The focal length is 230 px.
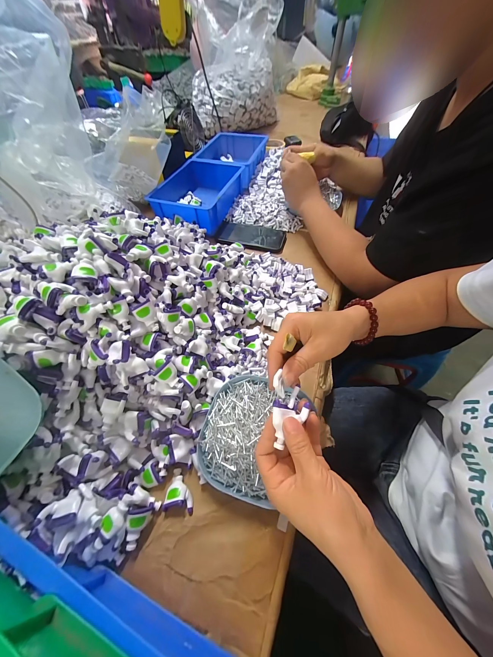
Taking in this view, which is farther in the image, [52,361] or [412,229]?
[412,229]

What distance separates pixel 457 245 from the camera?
0.352 meters

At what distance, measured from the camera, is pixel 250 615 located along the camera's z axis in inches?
8.98

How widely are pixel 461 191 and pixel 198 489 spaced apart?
52.0 centimetres

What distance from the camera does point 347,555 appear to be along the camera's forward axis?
0.542 feet

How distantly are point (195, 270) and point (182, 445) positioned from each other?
10.26 inches

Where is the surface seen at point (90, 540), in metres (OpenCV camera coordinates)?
(-0.159, 0.216, 0.238)

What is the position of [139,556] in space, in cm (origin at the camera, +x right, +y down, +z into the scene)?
(-11.7, 25.0, 25.7)

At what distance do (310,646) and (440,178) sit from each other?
894 mm

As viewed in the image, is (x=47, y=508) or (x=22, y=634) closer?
(x=22, y=634)

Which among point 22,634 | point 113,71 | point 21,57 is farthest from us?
point 113,71

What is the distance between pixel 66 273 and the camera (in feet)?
0.930

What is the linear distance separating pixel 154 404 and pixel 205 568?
18.2 cm

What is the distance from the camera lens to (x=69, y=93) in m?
0.364

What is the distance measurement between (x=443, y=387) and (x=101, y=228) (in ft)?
5.120

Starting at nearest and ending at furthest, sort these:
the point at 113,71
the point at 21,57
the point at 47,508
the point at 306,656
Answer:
the point at 47,508
the point at 21,57
the point at 306,656
the point at 113,71

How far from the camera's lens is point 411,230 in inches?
14.40

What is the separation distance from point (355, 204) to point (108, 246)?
0.677 metres

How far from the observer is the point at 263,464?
214 millimetres

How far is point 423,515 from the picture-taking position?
0.280m

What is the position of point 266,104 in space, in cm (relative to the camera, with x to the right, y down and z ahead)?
(9.5, -109.0, 113.7)

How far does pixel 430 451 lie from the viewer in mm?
330

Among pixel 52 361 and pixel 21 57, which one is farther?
pixel 21 57
